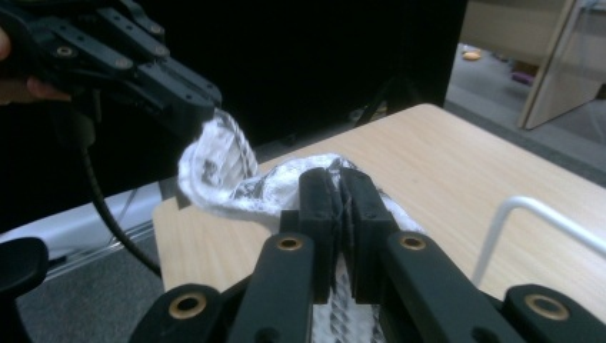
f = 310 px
which of the spot at pixel (530, 125) and the cloth @ (229, 167) does the camera see from farther away
A. the cloth @ (229, 167)
B. the spot at pixel (530, 125)
B
Estimate, in the real 3D scene, the distance from the cloth @ (229, 167) to the spot at pixel (493, 96).
A. 44.5 centimetres
B. 216.3 centimetres
C. 127.7 centimetres
D. 75.4 centimetres
B
Based on this photo, what's the distance between the spot at pixel (143, 82) and the spot at pixel (530, 125)?
A. 191.4 centimetres
B. 101.3 centimetres
C. 53.6 centimetres
D. 28.4 centimetres
A
Give the 3D distance separating the spot at pixel (410, 146) and the spot at pixel (425, 79).
A. 105.6 centimetres
B. 49.3 centimetres
A
Which is nearer to the camera, would you say: the spot at pixel (493, 96) or the spot at pixel (143, 82)?
A. the spot at pixel (143, 82)
B. the spot at pixel (493, 96)
A
How far does the spot at pixel (410, 146) lie from the point of view of this shot?
A. 31.3 centimetres
B. 17.4 centimetres
C. 56.4 centimetres
C
Work out how far the spot at pixel (528, 183) is from the camera's viewpoint.
A. 46.3 centimetres
B. 75.7 centimetres
A
I'd like to know the distance between the spot at pixel (99, 73) and the spot at pixel (528, 183).
A. 108.8 centimetres
B. 54.3 centimetres
C. 27.1 centimetres
D. 217.9 centimetres
B
